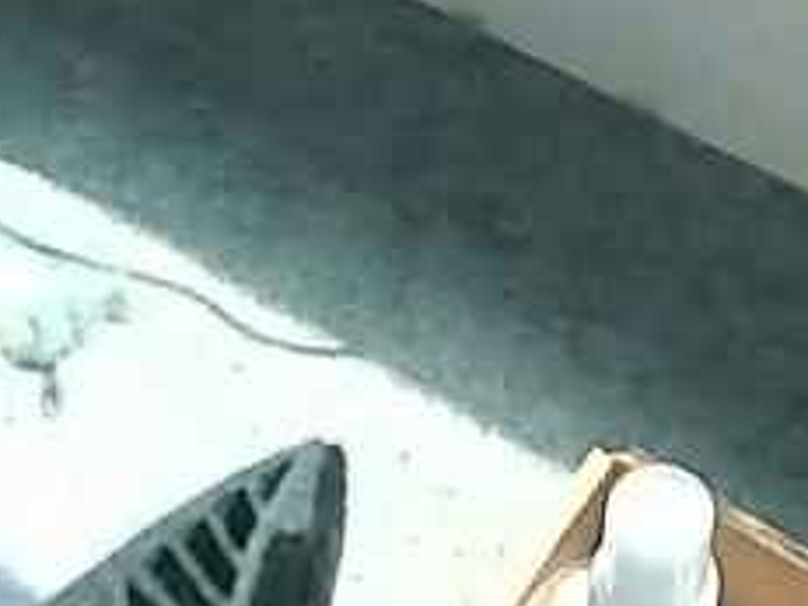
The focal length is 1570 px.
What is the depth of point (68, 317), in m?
0.423
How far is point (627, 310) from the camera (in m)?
0.446
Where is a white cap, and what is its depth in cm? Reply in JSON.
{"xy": [652, 579], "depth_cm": 25.0}
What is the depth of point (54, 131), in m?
0.462
